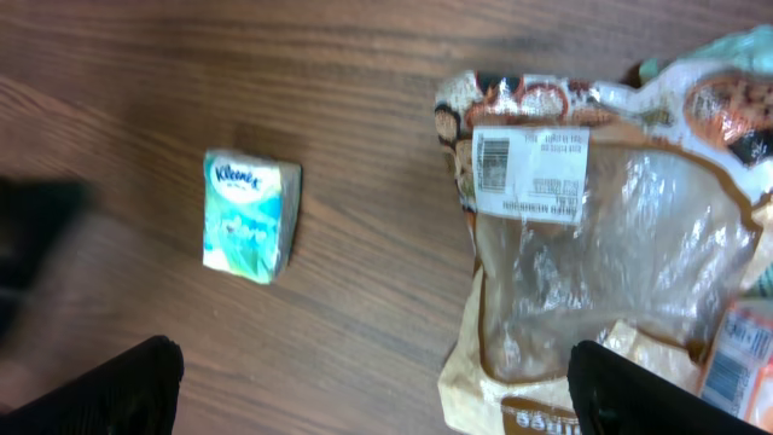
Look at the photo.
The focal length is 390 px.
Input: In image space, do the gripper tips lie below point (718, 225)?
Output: Yes.
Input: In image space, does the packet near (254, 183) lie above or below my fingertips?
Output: Above.
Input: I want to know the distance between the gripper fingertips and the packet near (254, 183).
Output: 155 millimeters.
